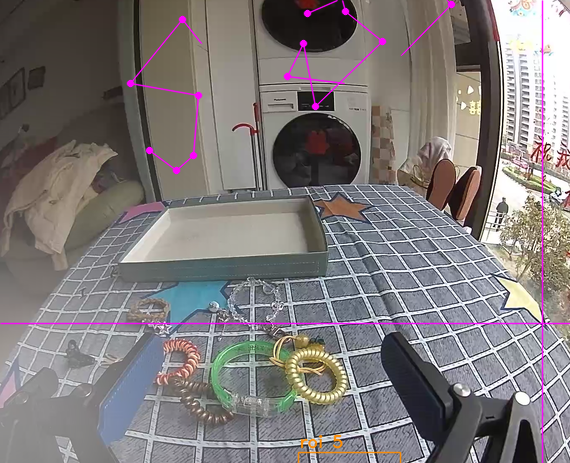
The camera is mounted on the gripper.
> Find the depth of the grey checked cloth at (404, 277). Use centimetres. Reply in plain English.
The camera is 31.2 centimetres from the grey checked cloth at (404, 277).
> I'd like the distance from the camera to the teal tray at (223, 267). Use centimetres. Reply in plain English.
The teal tray at (223, 267) sits about 31.1 centimetres away.
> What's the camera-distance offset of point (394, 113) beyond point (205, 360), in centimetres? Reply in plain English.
Point (394, 113) is farther by 118.4 centimetres.
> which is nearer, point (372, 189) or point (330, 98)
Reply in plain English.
Point (372, 189) is closer.
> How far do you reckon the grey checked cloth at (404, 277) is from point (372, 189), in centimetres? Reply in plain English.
About 35.6 centimetres apart.
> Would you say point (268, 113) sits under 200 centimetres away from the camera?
yes
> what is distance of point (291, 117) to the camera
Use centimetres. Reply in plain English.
129.7 centimetres.
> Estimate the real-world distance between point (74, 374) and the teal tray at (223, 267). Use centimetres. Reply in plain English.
They're about 22.8 centimetres apart.
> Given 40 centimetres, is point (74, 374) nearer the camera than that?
yes
